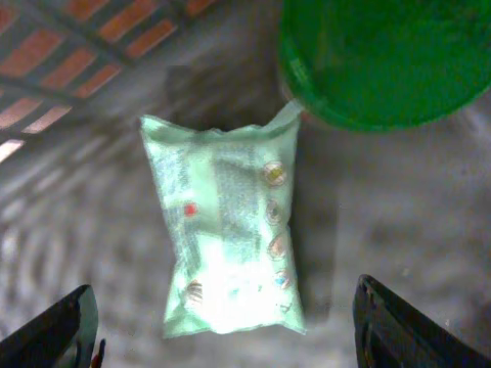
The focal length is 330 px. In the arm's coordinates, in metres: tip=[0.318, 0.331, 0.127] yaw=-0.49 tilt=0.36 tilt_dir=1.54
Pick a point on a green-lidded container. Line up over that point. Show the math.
Green-lidded container: at (391, 60)
Spot straight below the gripper: (238, 239)
Error right in the image ≈ 0.046 m
Error up in the image ≈ 0.067 m
Image right, in the arm's axes = (cos(yaw), sin(yaw)) = (cos(-0.49), sin(-0.49)) = (0.882, -0.471)
Image up, in the arm's axes = (-sin(yaw), cos(yaw)) = (0.471, 0.882)
Move = error right × image right + error up × image up = 0.046 × (0.882, -0.471) + 0.067 × (0.471, 0.882) = (0.072, 0.037) m
Goal = tip + move = (0.318, 0.331) + (0.072, 0.037) = (0.390, 0.368) m
Length of the move = √(0.072² + 0.037²) = 0.081 m
Lined up already (within 0.02 m)? 0.081 ≥ 0.02, so no
